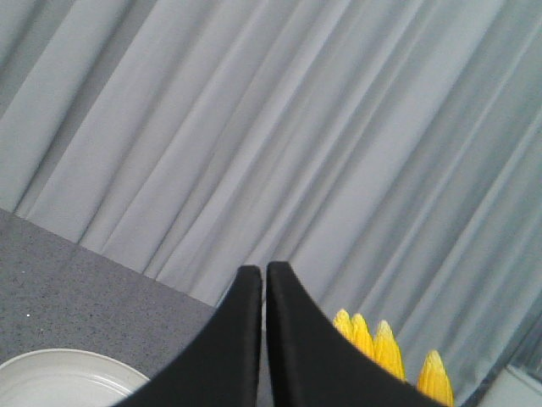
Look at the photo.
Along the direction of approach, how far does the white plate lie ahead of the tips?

21.1 cm

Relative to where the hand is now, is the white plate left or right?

left

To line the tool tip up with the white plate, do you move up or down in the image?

down

